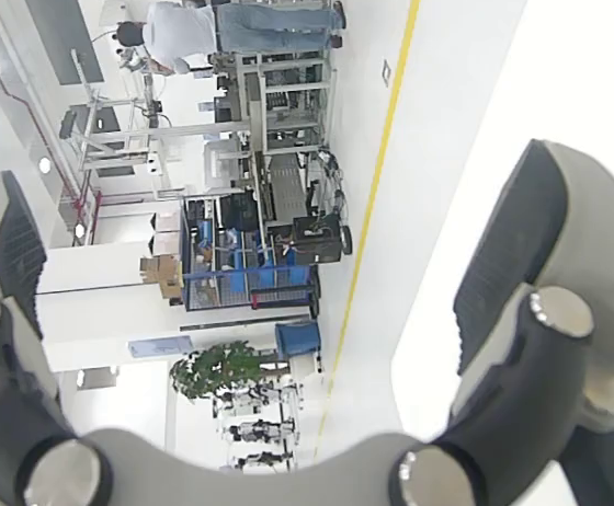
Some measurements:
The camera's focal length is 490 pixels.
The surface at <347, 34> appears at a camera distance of 11.5ft.
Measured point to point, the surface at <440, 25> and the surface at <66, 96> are 18.3ft apart.
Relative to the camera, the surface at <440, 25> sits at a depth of 6.7ft.
